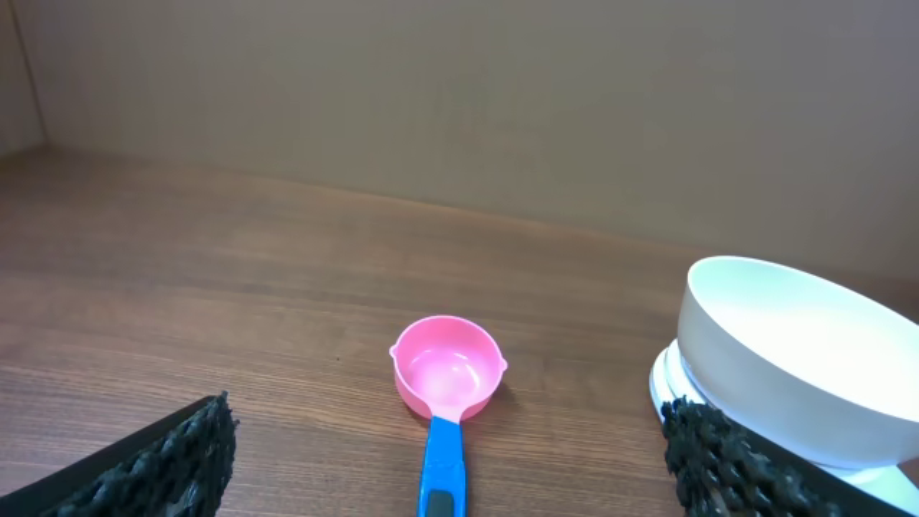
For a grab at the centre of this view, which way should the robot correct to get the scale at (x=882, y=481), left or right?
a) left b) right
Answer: b
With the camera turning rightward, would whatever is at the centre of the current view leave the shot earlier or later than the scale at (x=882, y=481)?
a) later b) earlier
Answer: b
